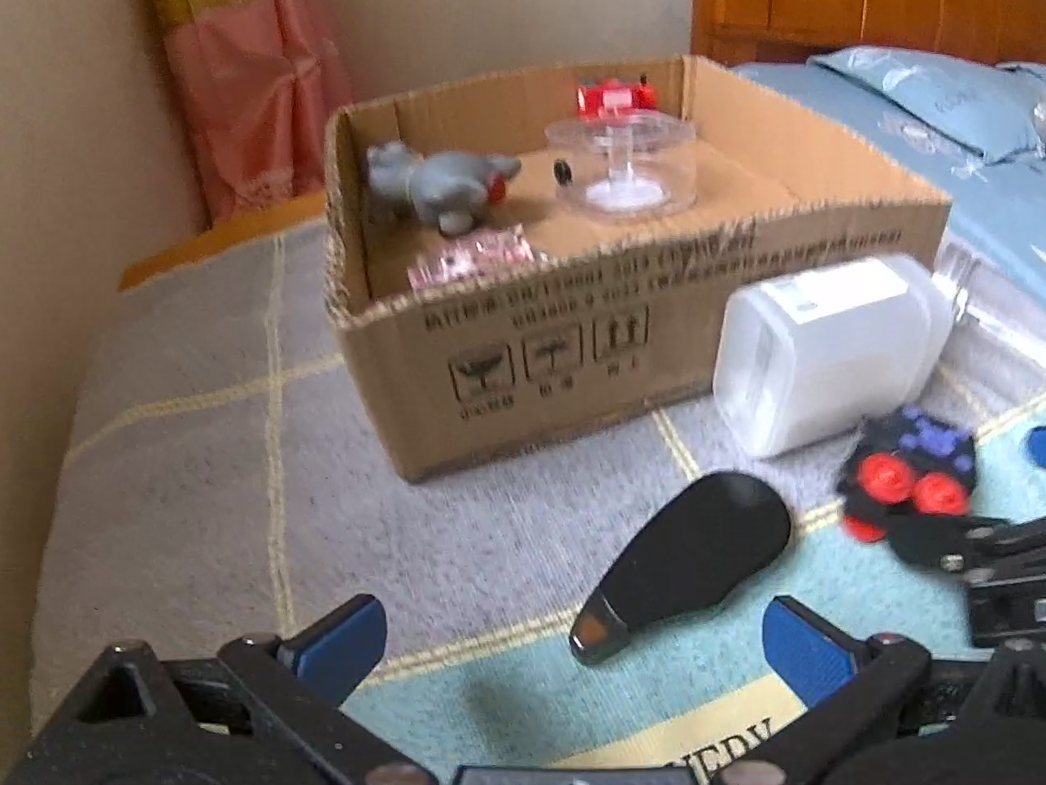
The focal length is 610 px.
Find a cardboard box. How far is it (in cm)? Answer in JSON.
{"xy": [662, 318], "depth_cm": 20.2}
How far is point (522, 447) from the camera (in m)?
0.226
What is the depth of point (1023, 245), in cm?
55.8
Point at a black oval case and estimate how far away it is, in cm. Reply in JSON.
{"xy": [688, 553], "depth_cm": 18.7}
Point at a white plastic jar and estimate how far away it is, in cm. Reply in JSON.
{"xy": [825, 355], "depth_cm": 18.3}
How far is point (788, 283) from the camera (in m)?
0.193
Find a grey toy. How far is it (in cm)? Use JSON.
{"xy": [434, 185], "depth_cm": 26.2}
